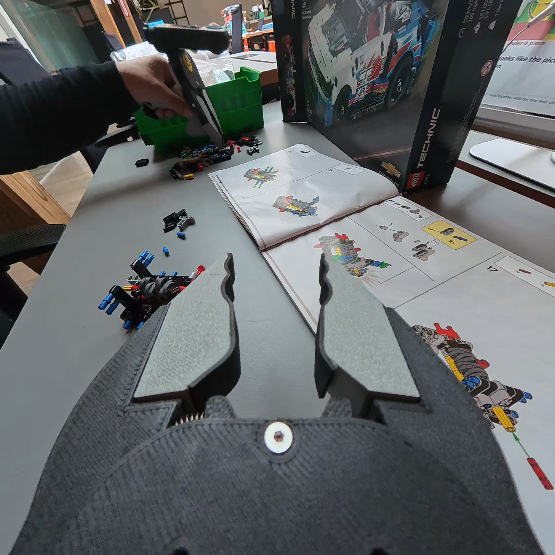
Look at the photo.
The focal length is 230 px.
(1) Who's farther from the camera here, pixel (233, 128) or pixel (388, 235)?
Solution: pixel (233, 128)
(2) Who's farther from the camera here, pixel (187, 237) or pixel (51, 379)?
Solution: pixel (187, 237)
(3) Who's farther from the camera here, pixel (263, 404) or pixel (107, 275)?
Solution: pixel (107, 275)
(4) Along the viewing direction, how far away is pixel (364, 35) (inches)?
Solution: 11.4 in
